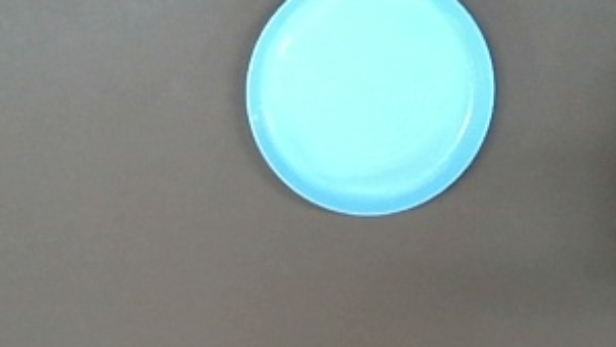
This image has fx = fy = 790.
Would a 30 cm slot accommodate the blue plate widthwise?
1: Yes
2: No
1
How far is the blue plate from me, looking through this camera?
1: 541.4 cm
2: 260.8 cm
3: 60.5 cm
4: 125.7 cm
3
